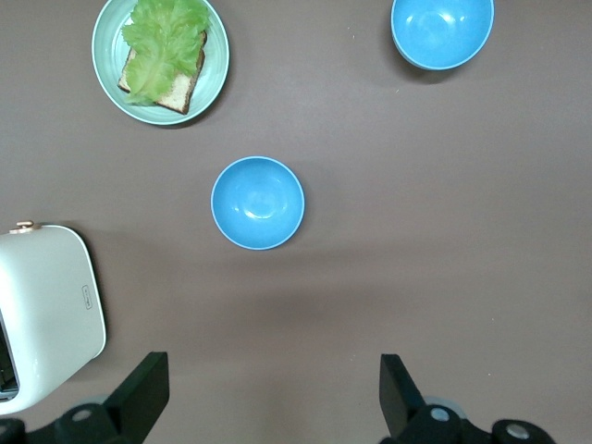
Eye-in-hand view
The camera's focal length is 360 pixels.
Distance of the toaster from the lens? (in cm) Just the number.
47.1
For alignment with the toaster, is a left correction of the hand required? Yes or no?
yes
